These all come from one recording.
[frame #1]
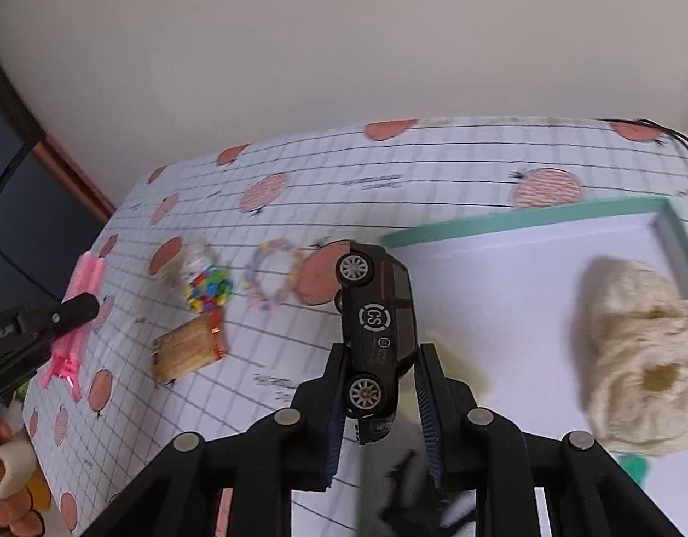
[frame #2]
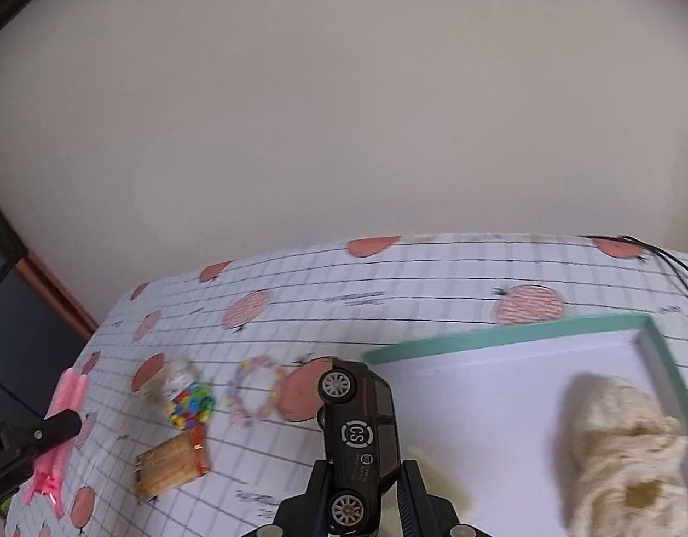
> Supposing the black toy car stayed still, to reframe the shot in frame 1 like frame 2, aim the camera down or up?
up
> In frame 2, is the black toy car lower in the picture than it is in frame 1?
yes
